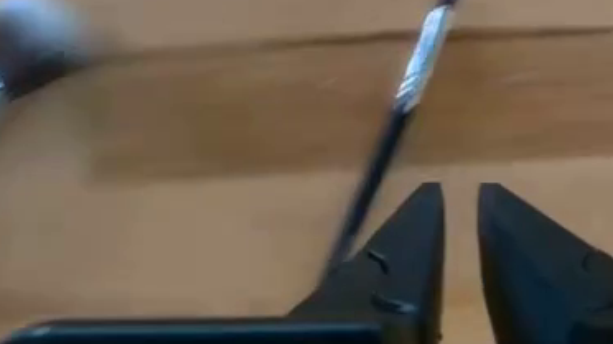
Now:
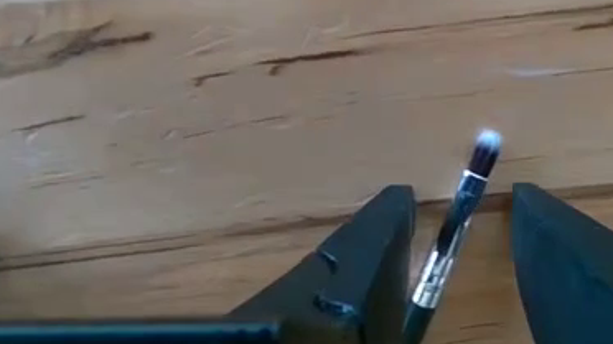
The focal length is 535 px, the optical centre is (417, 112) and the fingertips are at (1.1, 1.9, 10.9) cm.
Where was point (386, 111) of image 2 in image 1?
out of view
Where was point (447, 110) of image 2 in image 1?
out of view
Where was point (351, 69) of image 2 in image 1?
out of view
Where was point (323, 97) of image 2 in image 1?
out of view
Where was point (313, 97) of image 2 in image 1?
out of view
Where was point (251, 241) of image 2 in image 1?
[276, 53]
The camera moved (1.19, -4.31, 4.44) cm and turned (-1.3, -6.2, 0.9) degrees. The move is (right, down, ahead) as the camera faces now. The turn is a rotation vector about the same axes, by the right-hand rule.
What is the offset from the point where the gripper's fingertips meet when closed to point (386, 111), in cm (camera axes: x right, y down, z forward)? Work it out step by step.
In image 1: out of view, so can't triangulate
Depth ≈ 9.4 cm
Right of the camera = (x - centre x) * depth / focal length = (386 - 417) * 9.4 / 535 = -0.5 cm
Down from the camera = (y - centre y) * depth / focal length = (111 - 112) * 9.4 / 535 = 0.0 cm
From the fingertips = (right, down, depth) - fingertips = (-0.5, 0.0, 9.4) - (1.1, 1.9, 10.9) = (-1.6, -1.9, -1.5) cm
Between the fingers? no
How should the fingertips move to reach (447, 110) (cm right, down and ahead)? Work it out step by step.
In image 1: out of view, so can't triangulate
Depth ≈ 9.5 cm
Right of the camera = (x - centre x) * depth / focal length = (447 - 417) * 9.5 / 535 = 0.5 cm
Down from the camera = (y - centre y) * depth / focal length = (110 - 112) * 9.5 / 535 = 0.0 cm
From the fingertips = (right, down, depth) - fingertips = (0.5, 0.0, 9.5) - (1.1, 1.9, 10.9) = (-0.6, -1.9, -1.4) cm
Between the fingers? no
